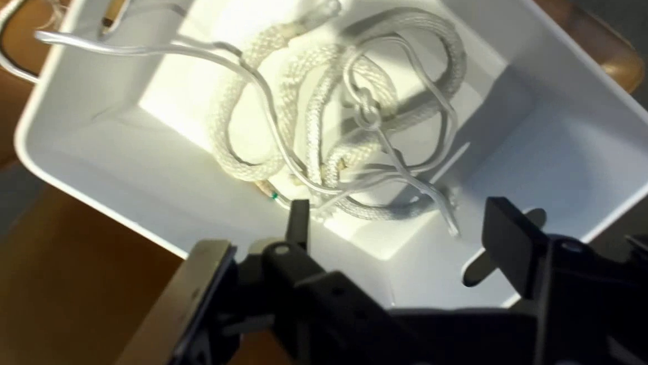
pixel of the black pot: not in this picture
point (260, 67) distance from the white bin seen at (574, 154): 12 inches
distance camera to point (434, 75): 16 inches
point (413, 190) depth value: 19 inches
